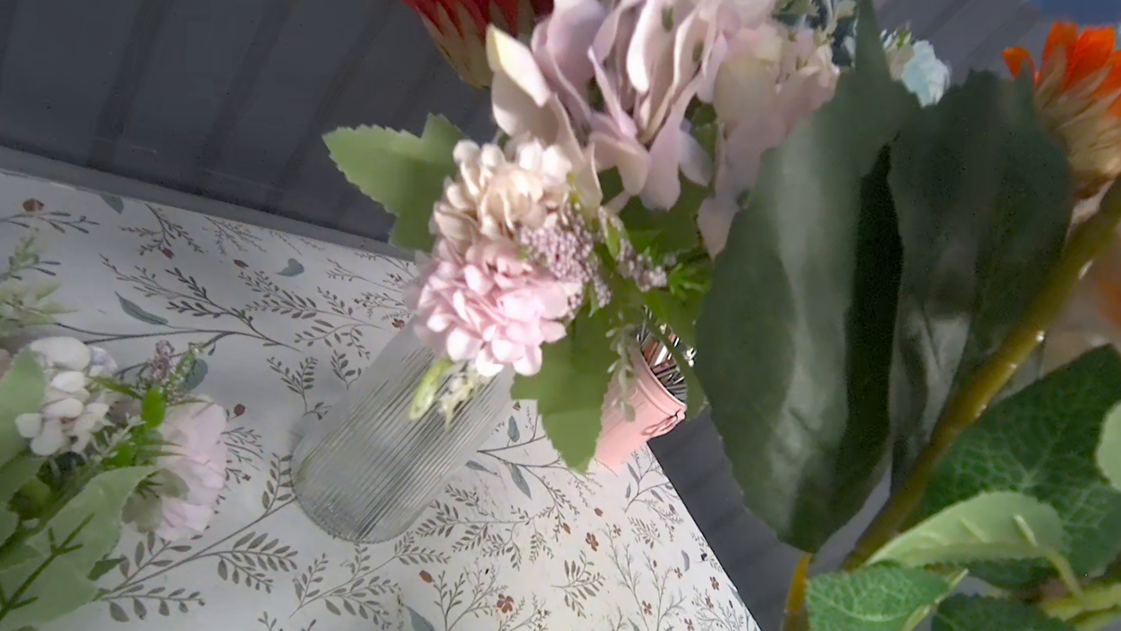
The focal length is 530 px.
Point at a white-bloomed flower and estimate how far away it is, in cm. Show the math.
Pixel: (57, 429)
Endpoints: (56, 454), (76, 340)
Apparent size = √((76 − 56)² + (454 − 340)²) = 116 px
Physical size ≈ 4.4 cm
Distance from the camera = focal length × physical size ÷ apparent size = 530 × 4.4 ÷ 116 = 20.1 cm
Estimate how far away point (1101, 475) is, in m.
0.104
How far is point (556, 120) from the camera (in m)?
0.124
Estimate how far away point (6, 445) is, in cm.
17.4
